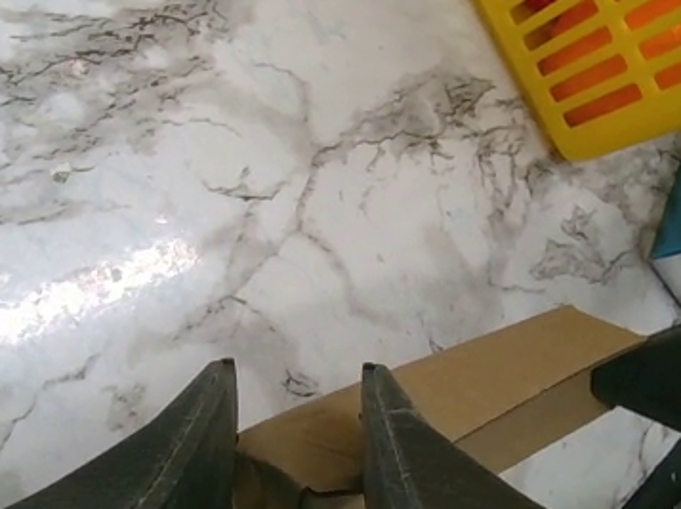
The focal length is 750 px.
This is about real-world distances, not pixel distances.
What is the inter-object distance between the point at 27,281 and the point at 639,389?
174 mm

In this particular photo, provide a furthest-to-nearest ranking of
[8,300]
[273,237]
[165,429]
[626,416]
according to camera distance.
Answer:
[626,416] > [273,237] > [8,300] > [165,429]

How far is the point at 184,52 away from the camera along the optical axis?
26.9cm

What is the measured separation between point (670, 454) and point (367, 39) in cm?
25.5

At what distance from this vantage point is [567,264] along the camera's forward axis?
1.219 ft

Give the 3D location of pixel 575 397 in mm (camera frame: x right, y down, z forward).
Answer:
(63, 38, 198)

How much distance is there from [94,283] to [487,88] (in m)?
0.232

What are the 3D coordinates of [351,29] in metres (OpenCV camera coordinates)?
(0.005, -0.097, 0.328)

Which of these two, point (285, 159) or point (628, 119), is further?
point (628, 119)

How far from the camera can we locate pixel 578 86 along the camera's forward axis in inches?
14.21

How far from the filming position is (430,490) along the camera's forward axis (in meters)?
0.084

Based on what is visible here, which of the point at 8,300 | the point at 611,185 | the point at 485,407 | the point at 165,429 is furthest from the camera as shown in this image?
the point at 611,185

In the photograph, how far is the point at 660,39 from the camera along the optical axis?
13.03 inches

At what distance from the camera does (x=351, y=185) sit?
29.9 centimetres

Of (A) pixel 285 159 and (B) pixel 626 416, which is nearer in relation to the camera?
(A) pixel 285 159

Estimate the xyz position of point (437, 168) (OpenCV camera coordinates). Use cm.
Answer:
(4.3, -3.8, 33.3)

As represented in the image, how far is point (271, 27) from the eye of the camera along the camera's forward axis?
299 mm

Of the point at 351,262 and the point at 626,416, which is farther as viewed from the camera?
the point at 626,416

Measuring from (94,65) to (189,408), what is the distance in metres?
0.164

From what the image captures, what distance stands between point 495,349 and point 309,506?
85 millimetres

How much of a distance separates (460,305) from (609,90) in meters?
0.126

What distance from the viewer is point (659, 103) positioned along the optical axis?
33.6 centimetres

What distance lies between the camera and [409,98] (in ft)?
1.107
